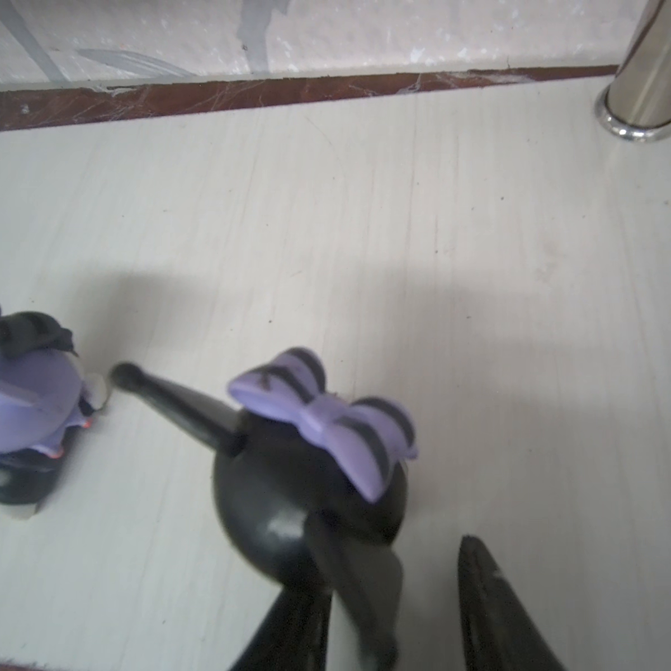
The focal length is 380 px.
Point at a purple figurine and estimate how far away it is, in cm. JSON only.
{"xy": [8, 390], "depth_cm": 9.9}
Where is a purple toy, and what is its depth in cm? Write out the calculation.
Location: (365, 434)
Opposite edges: (267, 364), (397, 463)
Size in pixels = √((397 - 267)² + (463 - 364)²) = 163 px
Physical size ≈ 2.7 cm
Depth = focal length · physical size / size in pixels = 380 · 2.7 / 163 = 6.3 cm
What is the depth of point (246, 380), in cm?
6.2
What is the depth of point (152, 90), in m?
0.30
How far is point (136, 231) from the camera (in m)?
0.16
